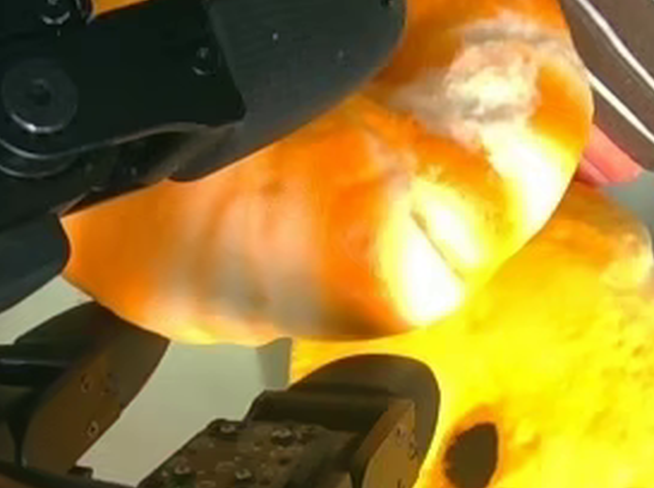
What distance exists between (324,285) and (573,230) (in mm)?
86

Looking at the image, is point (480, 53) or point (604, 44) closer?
point (480, 53)

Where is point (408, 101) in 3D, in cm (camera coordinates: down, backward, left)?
(-2.2, -15.1, -1.3)

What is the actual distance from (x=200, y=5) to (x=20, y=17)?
0.017 m

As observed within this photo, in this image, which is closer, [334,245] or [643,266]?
[334,245]

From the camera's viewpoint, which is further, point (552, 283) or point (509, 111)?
point (552, 283)

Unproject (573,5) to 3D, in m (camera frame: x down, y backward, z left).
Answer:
(-0.045, -0.187, -0.047)

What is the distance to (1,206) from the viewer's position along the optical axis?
7.8 centimetres

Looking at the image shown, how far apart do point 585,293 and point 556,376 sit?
1.9cm

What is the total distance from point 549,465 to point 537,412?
12mm

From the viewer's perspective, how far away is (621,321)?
204 millimetres

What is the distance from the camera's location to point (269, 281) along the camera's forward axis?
133mm

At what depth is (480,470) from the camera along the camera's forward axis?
211mm

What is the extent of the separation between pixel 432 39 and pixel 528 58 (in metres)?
0.016

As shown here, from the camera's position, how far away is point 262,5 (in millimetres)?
96

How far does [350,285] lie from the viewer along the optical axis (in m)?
0.141

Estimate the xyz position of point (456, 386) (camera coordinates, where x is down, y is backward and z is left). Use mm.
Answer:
(32, -207, -28)

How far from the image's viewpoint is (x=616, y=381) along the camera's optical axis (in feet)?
0.666

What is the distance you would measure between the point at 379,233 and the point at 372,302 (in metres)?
0.011

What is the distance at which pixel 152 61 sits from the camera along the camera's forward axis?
8.6cm

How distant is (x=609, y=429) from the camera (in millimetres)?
203
